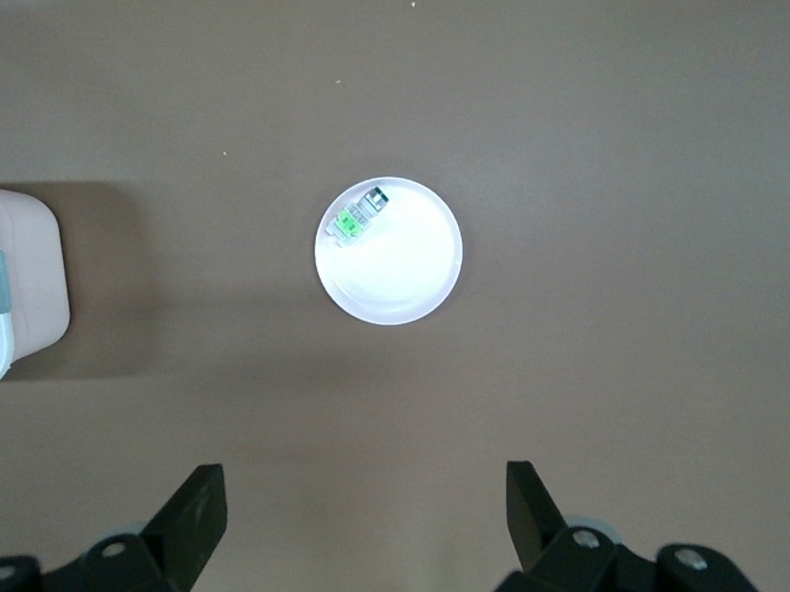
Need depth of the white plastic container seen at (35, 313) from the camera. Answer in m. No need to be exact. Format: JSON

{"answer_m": 0.54}

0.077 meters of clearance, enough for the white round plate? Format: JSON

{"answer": false}

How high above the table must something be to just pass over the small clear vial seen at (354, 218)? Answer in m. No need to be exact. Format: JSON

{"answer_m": 0.03}

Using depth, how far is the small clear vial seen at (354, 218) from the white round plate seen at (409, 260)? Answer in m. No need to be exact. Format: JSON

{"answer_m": 0.09}

